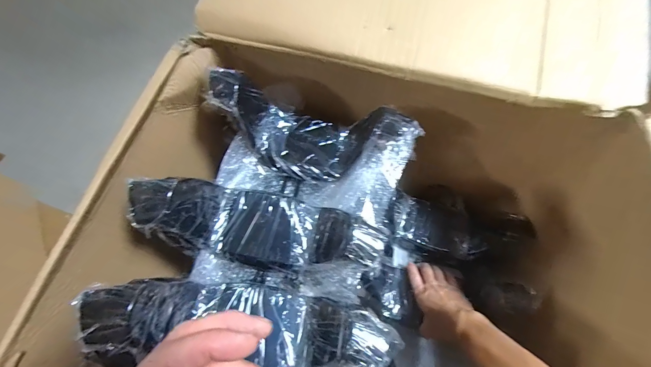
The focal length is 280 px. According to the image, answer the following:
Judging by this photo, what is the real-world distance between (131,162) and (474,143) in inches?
23.14

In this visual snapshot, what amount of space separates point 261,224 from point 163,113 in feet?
0.703

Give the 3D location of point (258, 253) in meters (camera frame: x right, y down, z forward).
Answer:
(-0.098, 0.103, 0.416)

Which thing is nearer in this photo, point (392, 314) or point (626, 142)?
point (626, 142)

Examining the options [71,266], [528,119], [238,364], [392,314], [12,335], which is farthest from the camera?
[392,314]

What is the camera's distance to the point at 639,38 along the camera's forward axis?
363mm

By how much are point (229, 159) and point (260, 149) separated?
51 mm

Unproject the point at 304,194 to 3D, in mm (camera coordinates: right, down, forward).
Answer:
(-37, 20, 499)

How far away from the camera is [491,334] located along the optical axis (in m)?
0.386

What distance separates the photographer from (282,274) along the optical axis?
1.458 feet

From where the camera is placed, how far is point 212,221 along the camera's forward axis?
40.5 cm

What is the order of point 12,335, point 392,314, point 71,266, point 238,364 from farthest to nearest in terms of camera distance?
point 392,314, point 71,266, point 12,335, point 238,364

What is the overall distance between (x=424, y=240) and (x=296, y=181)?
1.076ft

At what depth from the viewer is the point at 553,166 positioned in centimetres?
45.6

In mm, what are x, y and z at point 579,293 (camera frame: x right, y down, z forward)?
(370, 159, 410)

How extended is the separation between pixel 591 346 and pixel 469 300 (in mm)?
166

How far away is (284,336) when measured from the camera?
364 millimetres

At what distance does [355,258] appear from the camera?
0.335 metres

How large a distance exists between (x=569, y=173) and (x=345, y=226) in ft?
1.212

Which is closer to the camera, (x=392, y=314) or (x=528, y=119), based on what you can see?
(x=528, y=119)

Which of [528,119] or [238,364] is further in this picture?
[528,119]

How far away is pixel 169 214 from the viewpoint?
1.050 feet

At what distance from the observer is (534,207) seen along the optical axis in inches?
20.79
